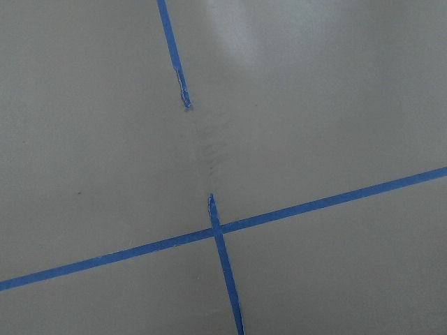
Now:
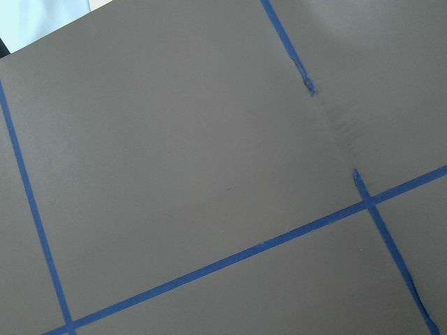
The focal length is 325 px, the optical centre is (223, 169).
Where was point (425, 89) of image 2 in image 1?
[294, 127]
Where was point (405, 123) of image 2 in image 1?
[268, 157]
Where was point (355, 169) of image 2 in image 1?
[211, 194]
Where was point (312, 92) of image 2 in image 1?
[187, 107]
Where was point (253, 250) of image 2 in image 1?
[89, 262]
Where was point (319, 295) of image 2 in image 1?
[146, 321]
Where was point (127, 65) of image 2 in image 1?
[1, 38]
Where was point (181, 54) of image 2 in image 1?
[61, 39]
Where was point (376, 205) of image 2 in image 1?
[224, 234]
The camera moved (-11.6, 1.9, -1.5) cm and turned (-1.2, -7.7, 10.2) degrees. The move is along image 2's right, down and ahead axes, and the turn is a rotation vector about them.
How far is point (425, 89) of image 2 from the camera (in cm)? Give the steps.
Match in image 1: (294, 127)
Lens distortion: small
Without the rotation = (294, 127) rotated by (1.2, 7.7, -10.2) degrees = (332, 102)
Parallax in x = 332 − 425 = -93 px
Pixels from centre = 332 − 223 = 109 px
Depth = (focal length × move right − pixels from centre × move ahead) ÷ parallax = (325 × (-11.6) − 109 × (-1.5)) ÷ (-93) = (-3770 − (-163.5)) ÷ (-93) = -3606.5 ÷ (-93) = 38.8 cm
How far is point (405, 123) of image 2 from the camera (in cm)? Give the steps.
Match in image 1: (268, 157)
Lens distortion: small
Without the rotation = (268, 157) rotated by (1.2, 7.7, -10.2) degrees = (310, 138)
Parallax in x = 310 − 405 = -95 px
Pixels from centre = 310 − 223 = 87 px
Depth = (focal length × move right − pixels from centre × move ahead) ÷ parallax = (325 × (-11.6) − 87 × (-1.5)) ÷ (-95) = (-3770 − (-130.5)) ÷ (-95) = -3639.5 ÷ (-95) = 38.3 cm
